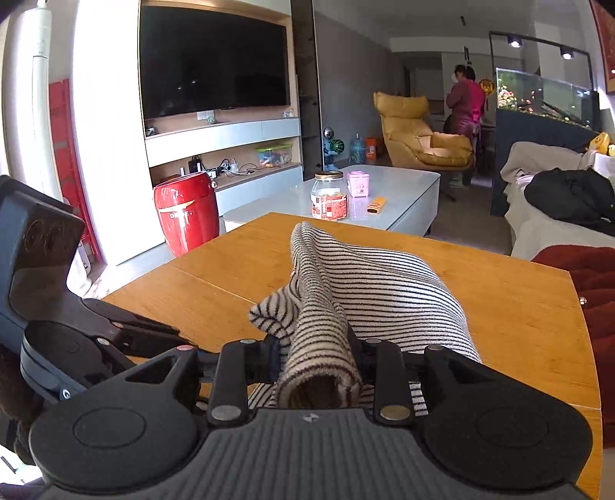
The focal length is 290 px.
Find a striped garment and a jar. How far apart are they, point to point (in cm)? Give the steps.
Striped garment: at (389, 295), depth: about 16.6 cm
Jar: at (329, 191), depth: about 80.1 cm
Offset across the image: about 21.9 cm
Depth offset = 80.1 - 16.6 = 63.5 cm
Total distance = sqrt(offset across the image^2 + depth offset^2) = sqrt(21.9^2 + 63.5^2) = 67.2 cm
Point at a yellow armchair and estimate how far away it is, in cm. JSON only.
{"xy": [413, 146], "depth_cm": 198.3}
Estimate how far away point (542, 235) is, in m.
0.632
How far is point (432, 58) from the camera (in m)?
4.214
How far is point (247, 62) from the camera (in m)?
2.024
